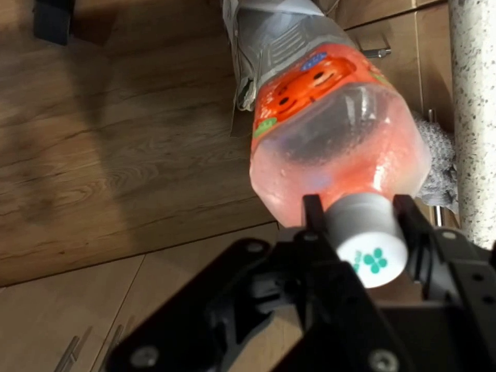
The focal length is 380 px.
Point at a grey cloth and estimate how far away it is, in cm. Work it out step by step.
Pixel: (437, 194)
Edge pixels: (433, 122), (438, 205)
Apparent span = √((438 - 433)² + (205 - 122)²) = 83 px
Physical span ≈ 10.1 cm
Depth = focal length · physical span / apparent span = 380 · 10.1 / 83 = 46.2 cm
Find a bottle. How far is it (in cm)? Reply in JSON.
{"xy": [341, 150], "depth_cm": 18.2}
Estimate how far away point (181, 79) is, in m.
1.088
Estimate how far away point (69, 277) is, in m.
1.090
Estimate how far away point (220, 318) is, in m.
0.098
